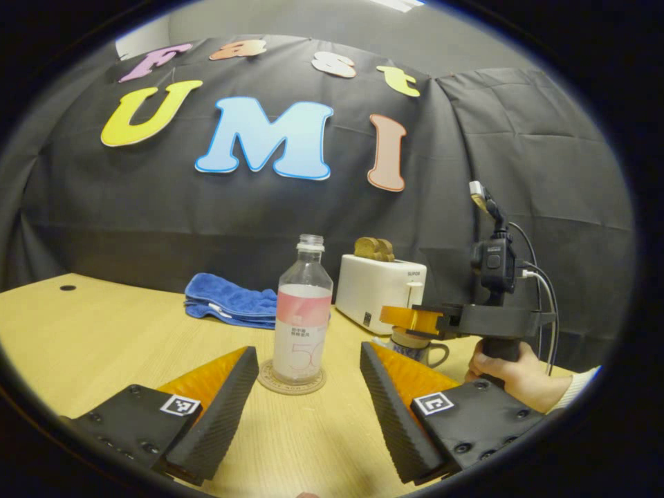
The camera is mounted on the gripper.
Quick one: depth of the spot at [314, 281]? Roughly 23.4 centimetres
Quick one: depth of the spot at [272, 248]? Roughly 55.2 centimetres
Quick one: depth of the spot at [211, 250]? Roughly 51.6 centimetres
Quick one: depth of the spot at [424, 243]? Roughly 69.3 centimetres
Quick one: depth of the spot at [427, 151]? Roughly 69.9 centimetres
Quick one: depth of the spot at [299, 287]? Roughly 22.8 centimetres
